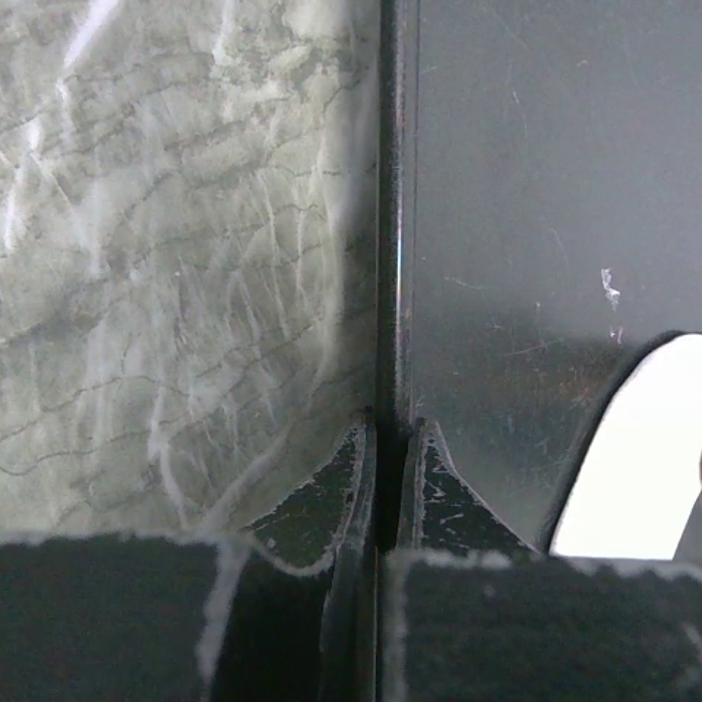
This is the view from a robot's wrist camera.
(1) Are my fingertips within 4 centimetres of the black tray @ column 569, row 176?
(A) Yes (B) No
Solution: B
